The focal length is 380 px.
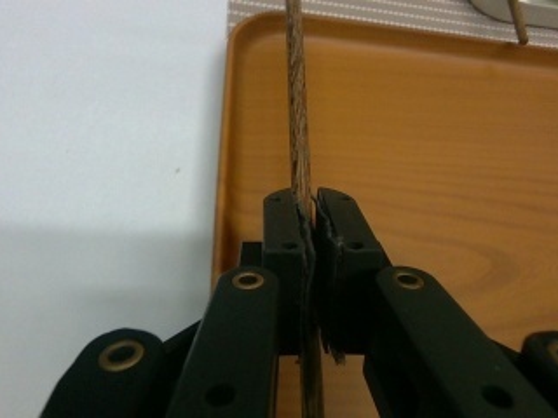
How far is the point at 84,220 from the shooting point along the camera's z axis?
0.451 ft

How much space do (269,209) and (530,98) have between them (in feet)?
0.666

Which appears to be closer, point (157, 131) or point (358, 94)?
point (157, 131)

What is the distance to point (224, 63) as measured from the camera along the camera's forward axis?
0.197m

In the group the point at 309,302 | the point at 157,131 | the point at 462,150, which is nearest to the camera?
the point at 309,302

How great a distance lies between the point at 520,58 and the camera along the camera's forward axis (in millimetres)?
233

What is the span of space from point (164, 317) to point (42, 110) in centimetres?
10.9

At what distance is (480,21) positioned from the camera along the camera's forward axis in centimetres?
26.5

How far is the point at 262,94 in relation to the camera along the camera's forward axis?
182 mm

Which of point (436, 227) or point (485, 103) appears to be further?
point (485, 103)

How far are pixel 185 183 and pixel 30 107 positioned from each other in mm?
78

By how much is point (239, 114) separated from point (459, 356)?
0.464ft

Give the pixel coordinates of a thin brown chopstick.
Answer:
[299,105]

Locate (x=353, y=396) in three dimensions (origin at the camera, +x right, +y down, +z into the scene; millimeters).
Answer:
(20, 50, 101)

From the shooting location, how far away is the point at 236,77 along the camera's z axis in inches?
7.21

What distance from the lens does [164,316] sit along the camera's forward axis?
0.125 m

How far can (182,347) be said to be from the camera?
6.7cm

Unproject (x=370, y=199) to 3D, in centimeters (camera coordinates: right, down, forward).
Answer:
(3.8, -0.4, 16.1)
